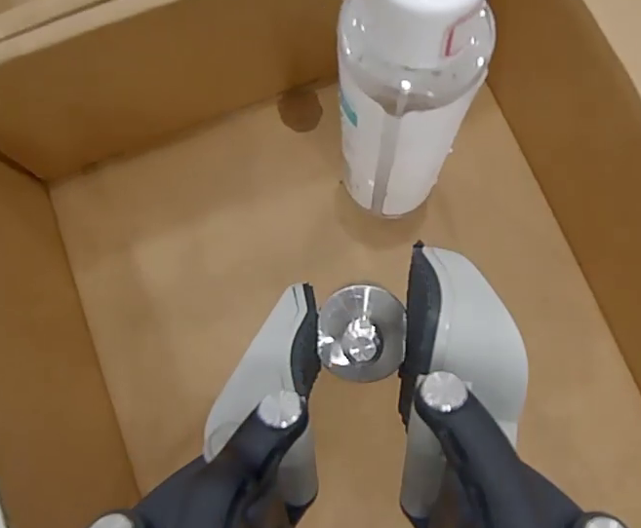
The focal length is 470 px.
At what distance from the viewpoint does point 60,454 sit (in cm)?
15.6

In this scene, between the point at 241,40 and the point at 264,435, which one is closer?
the point at 264,435

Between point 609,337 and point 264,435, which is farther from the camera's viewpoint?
point 609,337

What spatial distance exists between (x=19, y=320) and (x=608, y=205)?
21.3 centimetres

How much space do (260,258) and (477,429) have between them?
5.58 inches

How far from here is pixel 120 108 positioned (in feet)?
0.646

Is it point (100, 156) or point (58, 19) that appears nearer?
point (58, 19)

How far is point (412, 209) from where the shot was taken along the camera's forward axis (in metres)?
0.205

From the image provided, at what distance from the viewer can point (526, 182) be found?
20.4cm

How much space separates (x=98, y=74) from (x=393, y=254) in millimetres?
129

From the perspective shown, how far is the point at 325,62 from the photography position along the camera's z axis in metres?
0.213

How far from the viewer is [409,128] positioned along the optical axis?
13.1cm

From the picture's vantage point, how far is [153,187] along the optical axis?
0.218 m

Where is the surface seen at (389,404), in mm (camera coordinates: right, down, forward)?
(27, 58, 188)

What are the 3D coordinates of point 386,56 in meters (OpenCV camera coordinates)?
(0.015, -0.049, 0.112)

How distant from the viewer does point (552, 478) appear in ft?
0.575

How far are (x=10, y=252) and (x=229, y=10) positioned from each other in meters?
0.115
